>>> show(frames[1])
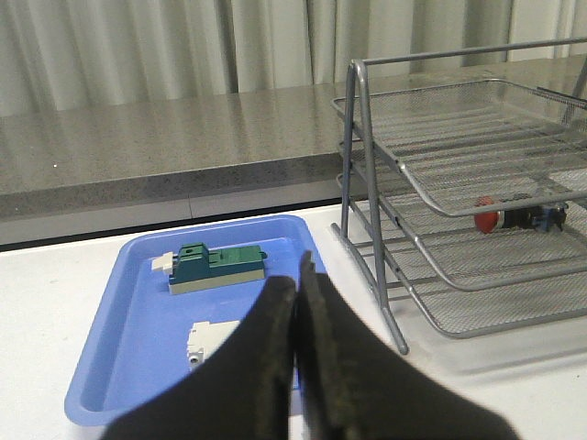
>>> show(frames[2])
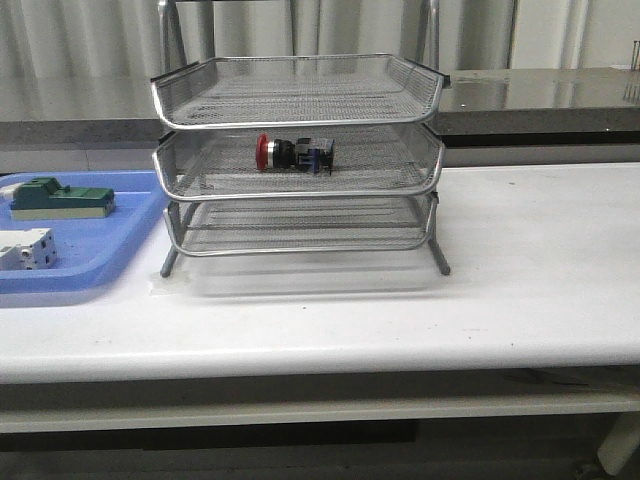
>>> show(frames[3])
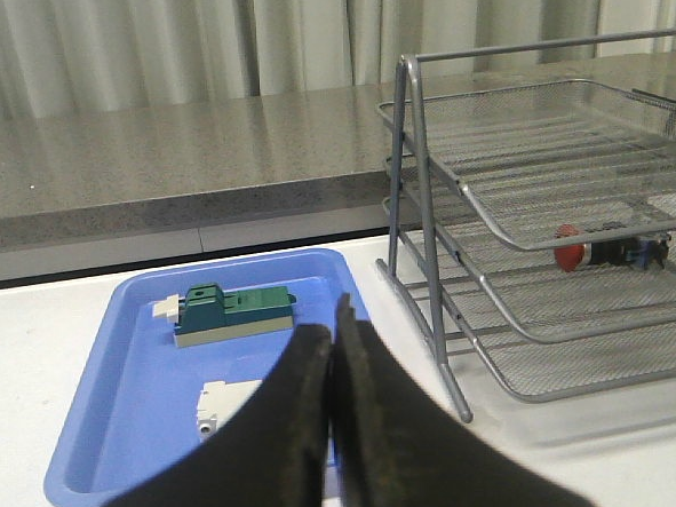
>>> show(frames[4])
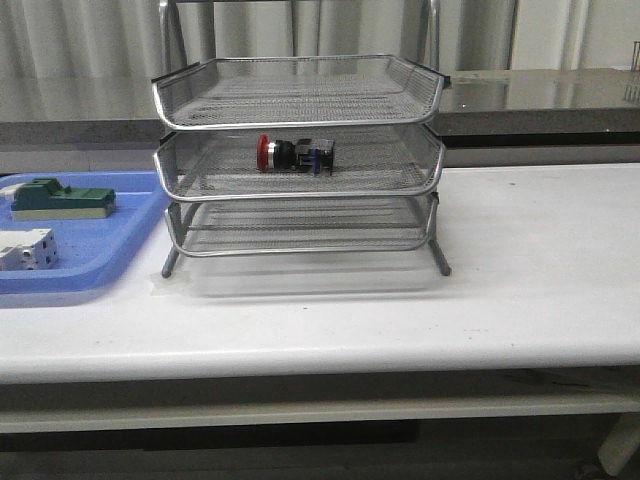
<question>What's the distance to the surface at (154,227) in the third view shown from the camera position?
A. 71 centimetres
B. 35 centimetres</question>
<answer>A</answer>
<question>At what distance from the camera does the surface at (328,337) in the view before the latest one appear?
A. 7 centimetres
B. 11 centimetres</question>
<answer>B</answer>
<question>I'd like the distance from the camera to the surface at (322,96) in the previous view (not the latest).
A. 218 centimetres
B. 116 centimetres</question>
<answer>B</answer>
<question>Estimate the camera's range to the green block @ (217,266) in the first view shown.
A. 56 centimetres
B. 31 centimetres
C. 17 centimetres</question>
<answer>A</answer>
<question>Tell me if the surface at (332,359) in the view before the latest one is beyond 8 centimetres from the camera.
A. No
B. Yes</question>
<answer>B</answer>
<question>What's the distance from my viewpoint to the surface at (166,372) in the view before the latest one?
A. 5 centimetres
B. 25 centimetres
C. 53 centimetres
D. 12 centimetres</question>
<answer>C</answer>
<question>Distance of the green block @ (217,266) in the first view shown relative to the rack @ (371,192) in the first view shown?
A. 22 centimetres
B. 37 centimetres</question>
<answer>A</answer>
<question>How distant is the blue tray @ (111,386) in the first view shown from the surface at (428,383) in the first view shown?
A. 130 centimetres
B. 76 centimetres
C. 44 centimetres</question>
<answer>C</answer>
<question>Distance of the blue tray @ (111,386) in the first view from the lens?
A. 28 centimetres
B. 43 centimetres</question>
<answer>B</answer>
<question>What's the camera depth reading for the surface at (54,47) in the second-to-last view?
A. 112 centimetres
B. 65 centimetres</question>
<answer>A</answer>
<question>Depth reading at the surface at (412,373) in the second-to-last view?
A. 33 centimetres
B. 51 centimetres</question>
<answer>B</answer>
